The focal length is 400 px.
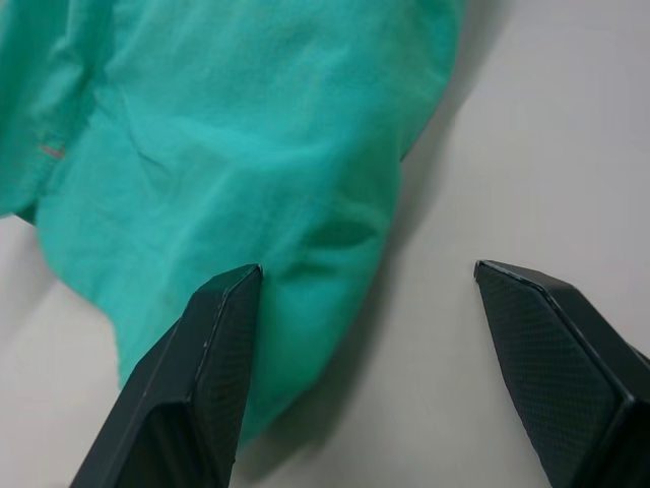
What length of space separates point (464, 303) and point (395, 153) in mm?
44

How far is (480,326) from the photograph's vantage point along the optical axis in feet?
0.34

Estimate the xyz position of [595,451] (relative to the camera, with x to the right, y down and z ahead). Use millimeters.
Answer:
(41, 32, 60)

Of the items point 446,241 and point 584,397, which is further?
point 446,241

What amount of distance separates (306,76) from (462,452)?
0.314 ft

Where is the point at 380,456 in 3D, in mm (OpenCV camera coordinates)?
(14, 54, 100)

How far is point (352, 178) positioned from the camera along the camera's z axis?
0.09 metres

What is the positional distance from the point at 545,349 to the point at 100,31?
19.4 cm

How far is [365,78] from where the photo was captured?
89 millimetres

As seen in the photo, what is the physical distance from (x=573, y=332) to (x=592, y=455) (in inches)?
0.73

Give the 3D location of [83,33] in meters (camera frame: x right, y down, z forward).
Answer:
(-0.102, -0.089, 0.166)

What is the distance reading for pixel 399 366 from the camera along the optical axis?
107 millimetres

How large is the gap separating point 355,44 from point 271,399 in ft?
0.28

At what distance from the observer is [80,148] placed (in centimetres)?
18.1

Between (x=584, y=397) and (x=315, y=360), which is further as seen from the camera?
(x=315, y=360)

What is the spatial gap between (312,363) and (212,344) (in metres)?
0.04

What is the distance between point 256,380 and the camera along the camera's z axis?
9.4cm

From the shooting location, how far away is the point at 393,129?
0.306ft

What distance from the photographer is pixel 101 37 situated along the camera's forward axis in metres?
0.16

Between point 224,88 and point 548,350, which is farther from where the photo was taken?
point 224,88

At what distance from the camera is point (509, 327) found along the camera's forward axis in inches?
3.28
